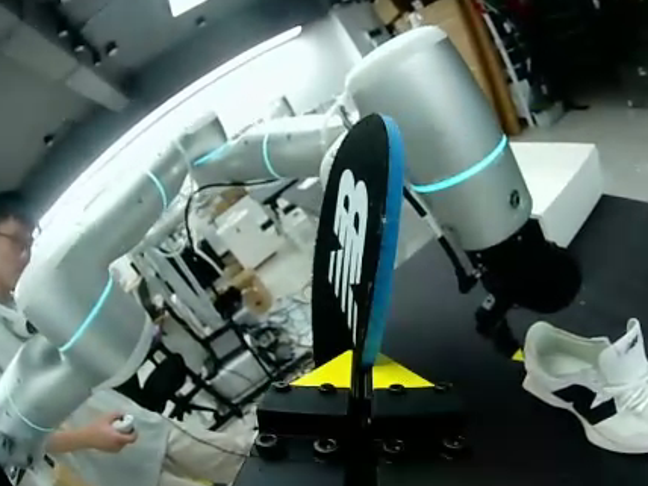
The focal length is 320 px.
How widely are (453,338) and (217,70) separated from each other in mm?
4770

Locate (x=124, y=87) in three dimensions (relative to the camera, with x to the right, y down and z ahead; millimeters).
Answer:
(-3087, -2287, 3744)

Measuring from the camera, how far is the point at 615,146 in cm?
173.5

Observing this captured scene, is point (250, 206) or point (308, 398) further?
point (250, 206)

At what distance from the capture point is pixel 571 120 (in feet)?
8.14

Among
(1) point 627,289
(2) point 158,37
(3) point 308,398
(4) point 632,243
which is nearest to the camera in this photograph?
(3) point 308,398

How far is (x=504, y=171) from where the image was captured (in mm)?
225

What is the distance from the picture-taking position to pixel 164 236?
1707mm

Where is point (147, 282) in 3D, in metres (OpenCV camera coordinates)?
(-1.228, 0.269, 1.974)

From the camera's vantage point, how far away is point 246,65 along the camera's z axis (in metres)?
4.22

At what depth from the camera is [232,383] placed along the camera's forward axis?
6.058 feet

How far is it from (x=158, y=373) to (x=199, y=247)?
256.4 centimetres

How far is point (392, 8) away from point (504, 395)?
201.13 inches

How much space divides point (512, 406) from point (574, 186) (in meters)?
0.47

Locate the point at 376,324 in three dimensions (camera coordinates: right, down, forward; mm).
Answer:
(16, 26, 100)

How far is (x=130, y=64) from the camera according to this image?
11.172 feet

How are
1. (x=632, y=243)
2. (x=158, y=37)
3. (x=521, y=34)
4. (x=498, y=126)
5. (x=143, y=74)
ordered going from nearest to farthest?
(x=498, y=126) → (x=632, y=243) → (x=521, y=34) → (x=158, y=37) → (x=143, y=74)

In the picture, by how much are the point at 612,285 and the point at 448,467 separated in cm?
61.2

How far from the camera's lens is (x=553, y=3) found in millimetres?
2473

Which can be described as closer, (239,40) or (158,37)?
(158,37)

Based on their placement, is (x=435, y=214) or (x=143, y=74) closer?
(x=435, y=214)

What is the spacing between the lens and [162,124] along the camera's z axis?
13.722 ft

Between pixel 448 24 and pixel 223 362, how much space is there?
3.80 metres
